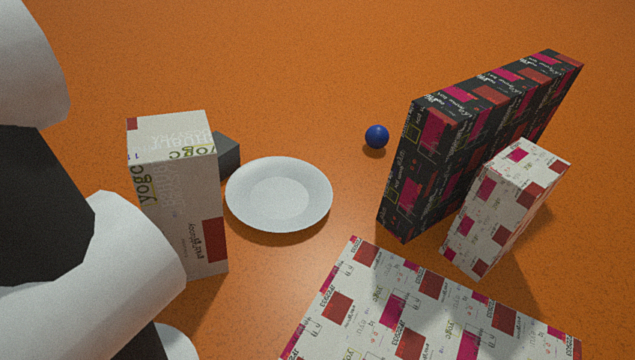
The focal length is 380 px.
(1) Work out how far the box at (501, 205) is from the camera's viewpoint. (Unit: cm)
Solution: 42.4
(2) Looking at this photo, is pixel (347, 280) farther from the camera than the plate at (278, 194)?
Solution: No
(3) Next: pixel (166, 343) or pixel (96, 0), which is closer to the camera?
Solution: pixel (166, 343)
